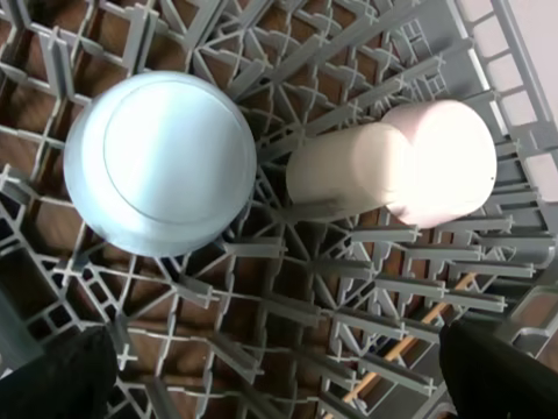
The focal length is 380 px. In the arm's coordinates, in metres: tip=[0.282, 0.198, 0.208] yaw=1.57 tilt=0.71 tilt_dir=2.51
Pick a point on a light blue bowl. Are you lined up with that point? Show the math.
Light blue bowl: pixel (159, 163)
Going straight down, the gripper lands at: (144, 280)
Gap right in the image ≈ -0.007 m (as if seen from straight overhead; perspective puts the point's pixel right of the landing spot)
Gap up in the image ≈ 0.069 m
Image right, in the arm's axes = (cos(yaw), sin(yaw)) = (cos(1.57), sin(1.57)) = (0.001, 1.000)
Image up, in the arm's axes = (-sin(yaw), cos(yaw)) = (-1.000, 0.001)
Move = gap right × image right + gap up × image up = -0.007 × (0.001, 1.000) + 0.069 × (-1.000, 0.001) = (-0.069, -0.007) m
New position = tip + move = (0.282, 0.198) + (-0.069, -0.007) = (0.213, 0.191) m
Length of the move = √((-0.069)² + (-0.007)²) = 0.069 m
Lined up (within 0.02 m)? 0.069 ≥ 0.02, so no
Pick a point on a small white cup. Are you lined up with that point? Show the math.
Small white cup: pixel (345, 172)
Going straight down, the gripper lands at: (144, 280)
Gap right in the image ≈ 0.120 m
Gap up in the image ≈ 0.077 m
Image right, in the arm's axes = (cos(yaw), sin(yaw)) = (cos(1.57), sin(1.57)) = (0.001, 1.000)
Image up, in the arm's axes = (-sin(yaw), cos(yaw)) = (-1.000, 0.001)
Move = gap right × image right + gap up × image up = 0.120 × (0.001, 1.000) + 0.077 × (-1.000, 0.001) = (-0.077, 0.120) m
New position = tip + move = (0.282, 0.198) + (-0.077, 0.120) = (0.205, 0.318) m
Length of the move = √((-0.077)² + 0.120²) = 0.143 m
Lined up (within 0.02 m)? 0.143 ≥ 0.02, so no
